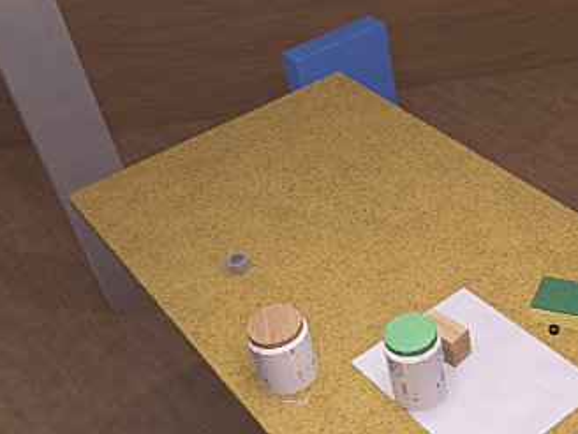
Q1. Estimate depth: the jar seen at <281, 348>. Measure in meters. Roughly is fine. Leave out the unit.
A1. 1.3

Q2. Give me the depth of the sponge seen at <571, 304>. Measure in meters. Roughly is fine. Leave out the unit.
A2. 1.3

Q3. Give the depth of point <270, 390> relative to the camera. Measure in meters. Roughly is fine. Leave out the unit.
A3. 1.4

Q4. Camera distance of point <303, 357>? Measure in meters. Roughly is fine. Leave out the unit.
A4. 1.3

